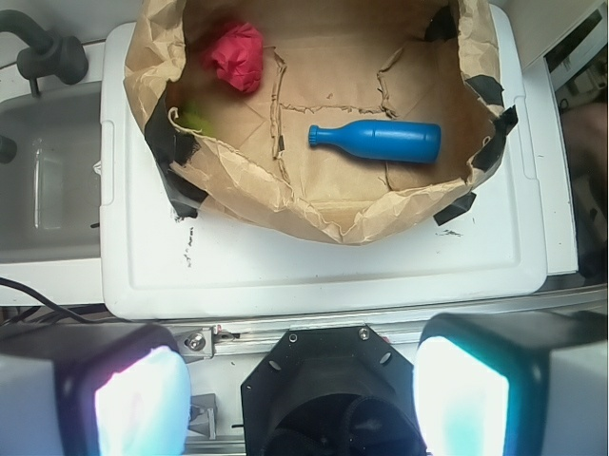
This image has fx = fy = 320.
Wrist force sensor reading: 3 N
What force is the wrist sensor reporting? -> The wrist force sensor reports 3 N.
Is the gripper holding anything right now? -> No, nothing is visible between the gripper's fingers.
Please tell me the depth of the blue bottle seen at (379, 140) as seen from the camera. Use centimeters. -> 26.4 cm
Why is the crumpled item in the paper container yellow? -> It's actually pinkish red.
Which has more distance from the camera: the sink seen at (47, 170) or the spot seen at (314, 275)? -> the sink
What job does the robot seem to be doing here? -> Perhaps picking items from a paper bag
